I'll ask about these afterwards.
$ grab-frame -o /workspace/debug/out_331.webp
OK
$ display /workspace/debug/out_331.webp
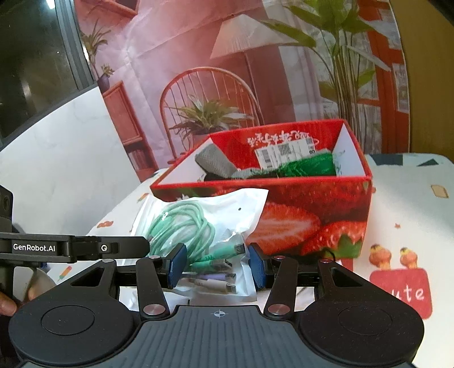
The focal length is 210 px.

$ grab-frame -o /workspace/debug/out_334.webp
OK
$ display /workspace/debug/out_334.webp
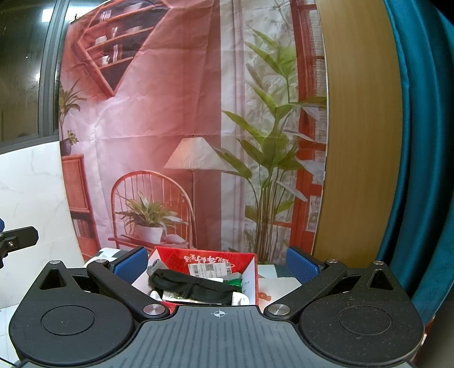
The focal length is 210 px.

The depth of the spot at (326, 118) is 707 millimetres.
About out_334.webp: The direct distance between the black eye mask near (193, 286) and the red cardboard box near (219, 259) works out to 138 millimetres.
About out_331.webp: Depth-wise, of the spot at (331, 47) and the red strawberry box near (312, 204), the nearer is the red strawberry box near (312, 204).
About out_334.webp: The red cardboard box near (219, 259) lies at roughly 661 millimetres from the camera.
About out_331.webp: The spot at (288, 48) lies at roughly 526 millimetres from the camera.
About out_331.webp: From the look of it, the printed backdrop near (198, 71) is 696 millimetres from the camera.
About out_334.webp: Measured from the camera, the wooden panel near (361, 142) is 611 millimetres away.
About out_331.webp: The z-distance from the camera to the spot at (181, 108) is 827 millimetres.
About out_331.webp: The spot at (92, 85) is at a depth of 1101 millimetres.
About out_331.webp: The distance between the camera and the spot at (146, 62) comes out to 742 millimetres.
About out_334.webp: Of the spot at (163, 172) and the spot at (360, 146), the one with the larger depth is the spot at (163, 172).
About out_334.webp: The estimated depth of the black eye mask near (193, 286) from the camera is 553 millimetres.
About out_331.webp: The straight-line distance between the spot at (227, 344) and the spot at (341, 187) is 219 millimetres.
